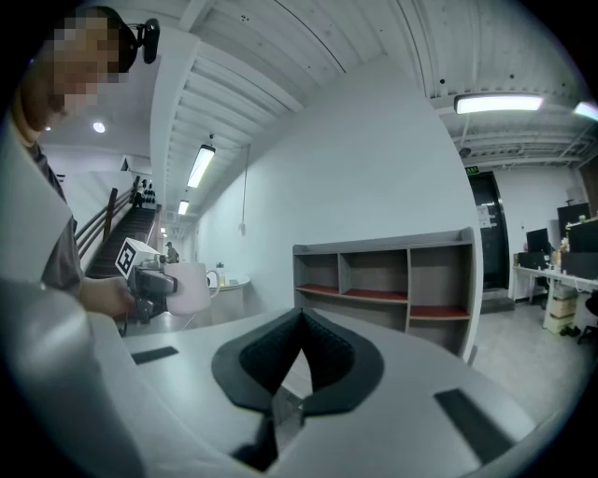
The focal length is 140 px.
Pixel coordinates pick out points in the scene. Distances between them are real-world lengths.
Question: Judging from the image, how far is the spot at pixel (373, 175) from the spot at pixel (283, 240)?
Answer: That's roughly 809mm.

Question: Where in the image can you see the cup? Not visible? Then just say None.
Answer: (190, 286)

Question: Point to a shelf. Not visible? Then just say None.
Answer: (387, 279)

